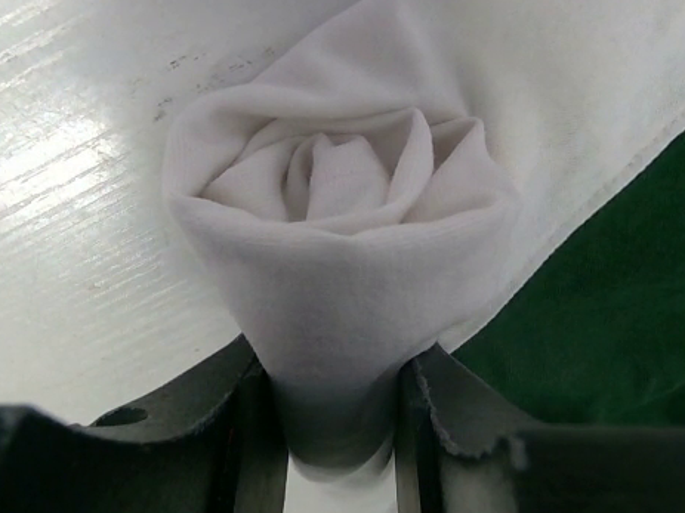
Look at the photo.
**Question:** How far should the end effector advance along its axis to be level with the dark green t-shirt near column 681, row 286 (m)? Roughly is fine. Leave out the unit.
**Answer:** 0.02

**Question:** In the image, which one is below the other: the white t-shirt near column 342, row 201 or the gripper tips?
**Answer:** The gripper tips

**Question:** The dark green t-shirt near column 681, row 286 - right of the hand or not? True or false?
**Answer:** True

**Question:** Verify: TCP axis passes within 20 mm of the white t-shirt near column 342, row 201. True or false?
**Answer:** False

